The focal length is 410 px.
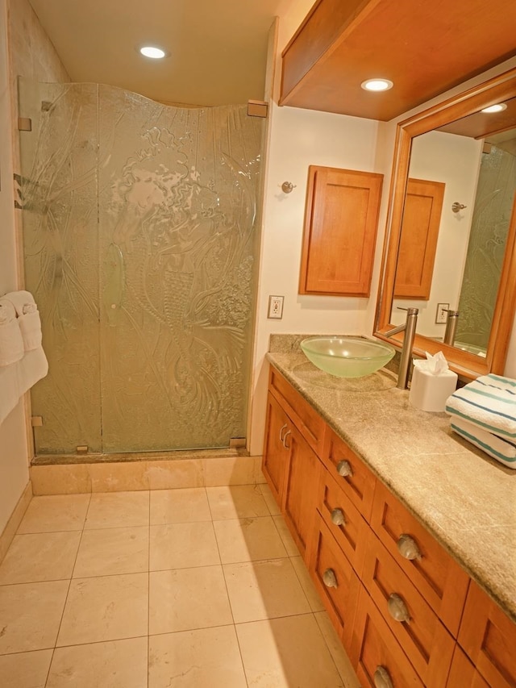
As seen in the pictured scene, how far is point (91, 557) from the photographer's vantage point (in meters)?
1.83

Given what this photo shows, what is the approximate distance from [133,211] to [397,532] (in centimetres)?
184

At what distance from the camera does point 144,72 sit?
262 centimetres

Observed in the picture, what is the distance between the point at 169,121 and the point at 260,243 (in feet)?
2.44

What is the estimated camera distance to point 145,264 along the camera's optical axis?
7.09 ft

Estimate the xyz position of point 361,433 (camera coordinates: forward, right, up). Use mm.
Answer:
(1292, 325, -281)

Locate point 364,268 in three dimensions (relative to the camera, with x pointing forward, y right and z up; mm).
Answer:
(2217, 575, 403)

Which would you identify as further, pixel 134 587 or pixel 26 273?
pixel 26 273

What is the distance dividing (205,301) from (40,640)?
5.21 ft

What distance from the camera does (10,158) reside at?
1.86 meters

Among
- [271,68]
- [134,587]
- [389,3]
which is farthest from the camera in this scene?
[271,68]

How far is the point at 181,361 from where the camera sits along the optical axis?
2309mm

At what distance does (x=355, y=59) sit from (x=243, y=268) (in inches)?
43.0

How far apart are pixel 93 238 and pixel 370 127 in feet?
4.99

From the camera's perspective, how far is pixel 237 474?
8.04 ft

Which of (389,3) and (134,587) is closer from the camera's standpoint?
(389,3)

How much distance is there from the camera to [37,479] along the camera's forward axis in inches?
87.1

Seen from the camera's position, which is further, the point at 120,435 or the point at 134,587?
the point at 120,435

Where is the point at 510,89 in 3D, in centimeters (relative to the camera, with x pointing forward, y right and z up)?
(134, 82, 83)

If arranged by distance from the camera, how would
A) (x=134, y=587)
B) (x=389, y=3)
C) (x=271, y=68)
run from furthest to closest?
(x=271, y=68)
(x=134, y=587)
(x=389, y=3)

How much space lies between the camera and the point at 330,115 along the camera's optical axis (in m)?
2.05

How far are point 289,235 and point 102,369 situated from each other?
4.03 feet

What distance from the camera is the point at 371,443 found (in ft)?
4.04
